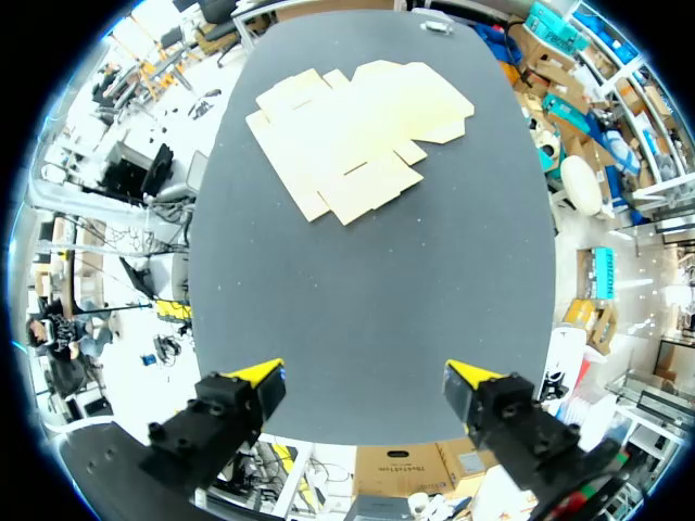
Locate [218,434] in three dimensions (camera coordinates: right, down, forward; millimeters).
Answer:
(-43, 47, 46)

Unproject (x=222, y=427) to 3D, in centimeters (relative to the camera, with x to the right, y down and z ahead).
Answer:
(-4.4, 4.6, 4.9)

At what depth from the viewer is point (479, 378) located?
7.9 centimetres

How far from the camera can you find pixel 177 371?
0.364 metres

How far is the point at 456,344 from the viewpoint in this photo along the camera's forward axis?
200 millimetres

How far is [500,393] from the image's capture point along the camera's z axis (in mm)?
61

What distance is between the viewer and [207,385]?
6.2 centimetres

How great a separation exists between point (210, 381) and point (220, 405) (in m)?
0.012

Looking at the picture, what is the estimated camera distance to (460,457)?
0.861ft

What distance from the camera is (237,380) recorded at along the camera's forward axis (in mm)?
71

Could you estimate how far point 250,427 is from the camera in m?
0.064

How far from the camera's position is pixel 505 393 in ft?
0.198

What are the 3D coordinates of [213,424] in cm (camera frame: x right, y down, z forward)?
(-4.6, 4.6, 4.8)
